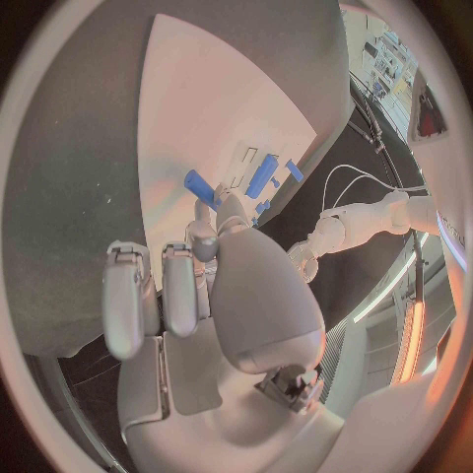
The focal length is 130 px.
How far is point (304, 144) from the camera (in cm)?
26.7
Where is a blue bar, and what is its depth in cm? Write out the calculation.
Location: (268, 167)
Edges: (249, 195), (274, 157)
Size in the image = √((274 - 249)² + (195 - 157)²) = 45 px
Real size ≈ 6.2 cm
Distance = focal length · real size / size in the image = 130 · 6.2 / 45 = 17.9 cm
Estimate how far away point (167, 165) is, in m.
0.103
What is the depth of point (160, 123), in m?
0.074
